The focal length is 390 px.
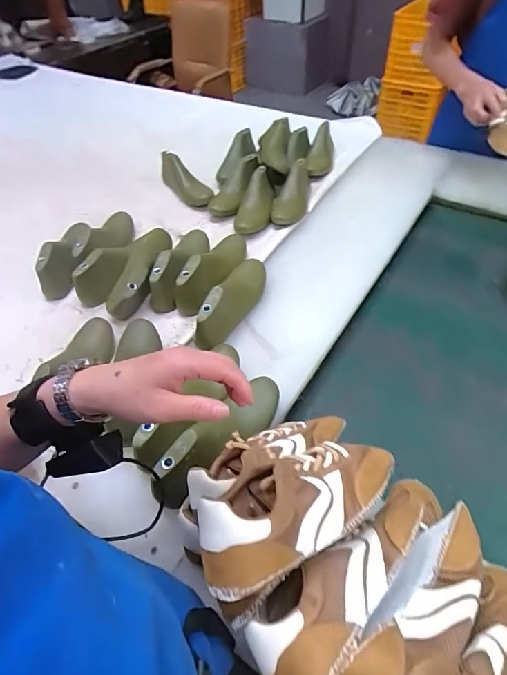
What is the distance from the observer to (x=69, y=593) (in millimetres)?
214

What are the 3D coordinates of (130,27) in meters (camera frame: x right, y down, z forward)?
(-0.604, -1.529, 1.932)

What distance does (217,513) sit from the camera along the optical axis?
33.8 centimetres

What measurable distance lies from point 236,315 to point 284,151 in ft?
2.09

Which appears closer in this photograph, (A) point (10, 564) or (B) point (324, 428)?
(A) point (10, 564)

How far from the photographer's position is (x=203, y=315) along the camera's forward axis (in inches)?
26.31

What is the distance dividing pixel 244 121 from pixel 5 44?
1.49 meters

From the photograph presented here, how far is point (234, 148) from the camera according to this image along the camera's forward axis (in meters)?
1.16

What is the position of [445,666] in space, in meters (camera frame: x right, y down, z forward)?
(0.151, 0.260, 0.309)

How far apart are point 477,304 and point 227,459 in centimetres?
63.7

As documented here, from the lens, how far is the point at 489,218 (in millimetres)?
1033

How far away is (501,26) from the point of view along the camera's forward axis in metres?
1.02

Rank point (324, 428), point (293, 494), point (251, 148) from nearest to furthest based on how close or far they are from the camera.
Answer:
point (293, 494)
point (324, 428)
point (251, 148)

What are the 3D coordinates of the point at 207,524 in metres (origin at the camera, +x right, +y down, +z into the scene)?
(-0.040, 0.162, 0.340)

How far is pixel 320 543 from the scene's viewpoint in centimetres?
35.8

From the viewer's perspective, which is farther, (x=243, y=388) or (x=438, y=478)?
(x=438, y=478)

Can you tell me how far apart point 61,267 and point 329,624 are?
30.78 inches

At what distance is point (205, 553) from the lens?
33.6 centimetres

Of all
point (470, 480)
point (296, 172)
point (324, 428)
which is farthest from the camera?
point (296, 172)

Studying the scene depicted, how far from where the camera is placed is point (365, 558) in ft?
1.22

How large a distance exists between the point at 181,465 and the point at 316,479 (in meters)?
0.20

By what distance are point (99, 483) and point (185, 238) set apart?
55.3 centimetres

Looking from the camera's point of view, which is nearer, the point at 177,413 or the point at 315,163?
the point at 177,413
